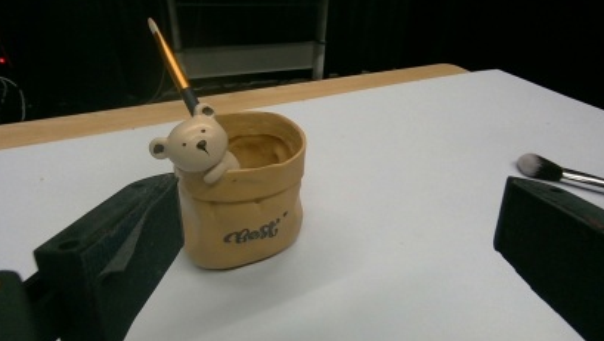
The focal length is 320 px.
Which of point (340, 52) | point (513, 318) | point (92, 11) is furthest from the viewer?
point (340, 52)

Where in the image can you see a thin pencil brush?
(172, 64)

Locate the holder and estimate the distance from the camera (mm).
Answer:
(244, 192), 169 mm

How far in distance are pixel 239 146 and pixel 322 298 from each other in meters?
0.114

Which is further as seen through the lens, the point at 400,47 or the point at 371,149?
the point at 400,47

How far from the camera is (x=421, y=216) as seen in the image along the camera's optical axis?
25.4 centimetres

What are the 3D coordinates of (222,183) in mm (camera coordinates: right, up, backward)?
(-40, -7, -164)

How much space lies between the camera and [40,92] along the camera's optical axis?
1.516m

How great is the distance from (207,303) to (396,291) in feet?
0.376

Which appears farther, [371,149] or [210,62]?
[210,62]

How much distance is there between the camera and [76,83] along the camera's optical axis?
56.85 inches

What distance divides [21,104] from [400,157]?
1.758m

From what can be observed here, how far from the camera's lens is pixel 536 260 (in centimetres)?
7.6

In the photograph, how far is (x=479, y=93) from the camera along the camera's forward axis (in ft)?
1.552

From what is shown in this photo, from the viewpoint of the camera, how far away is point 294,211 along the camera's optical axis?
0.671 ft

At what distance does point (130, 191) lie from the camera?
0.256 feet

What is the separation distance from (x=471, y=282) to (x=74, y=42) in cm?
165.8

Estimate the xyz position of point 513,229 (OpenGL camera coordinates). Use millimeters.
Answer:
(55, -15, -82)

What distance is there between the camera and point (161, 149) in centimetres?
15.1
